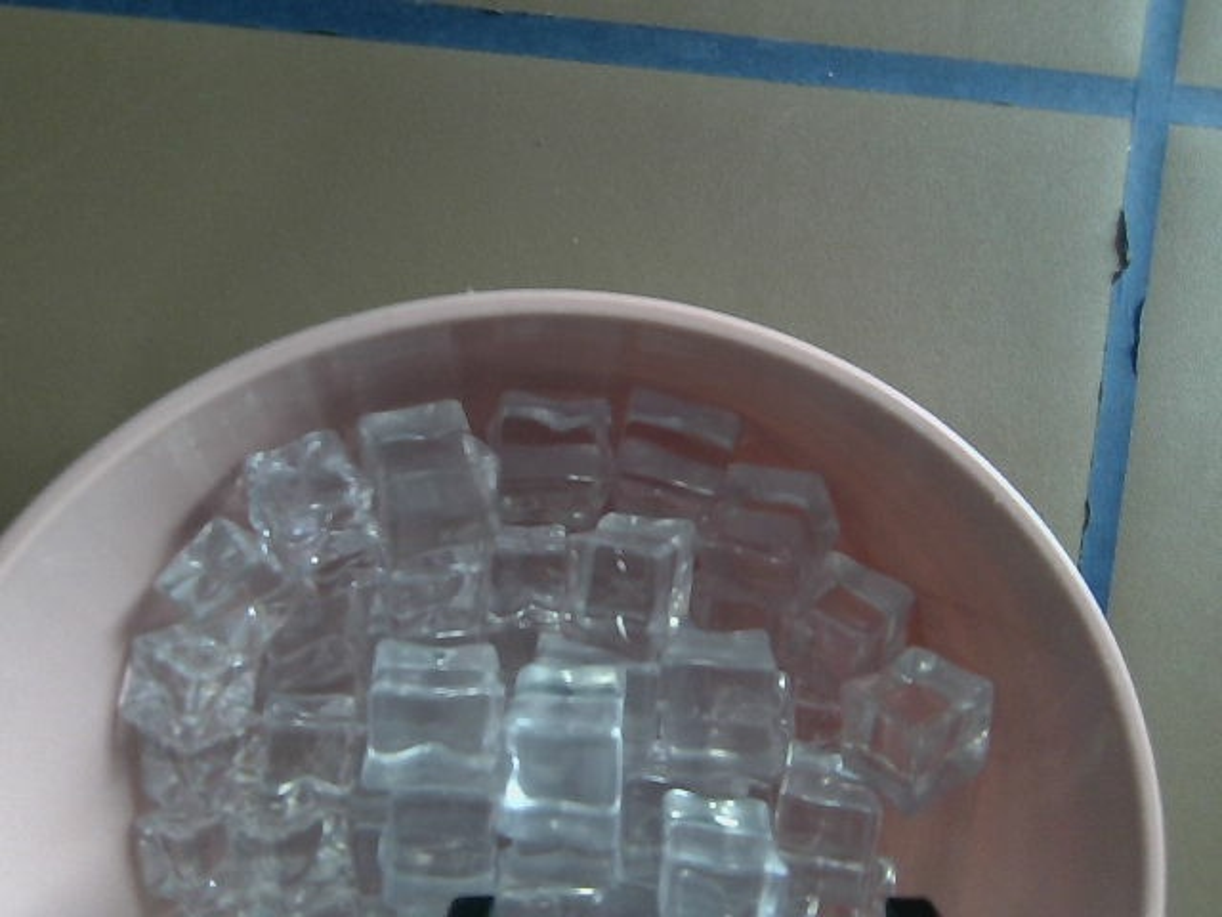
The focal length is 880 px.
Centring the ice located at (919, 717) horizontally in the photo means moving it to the left.
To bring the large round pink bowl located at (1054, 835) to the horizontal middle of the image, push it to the left.
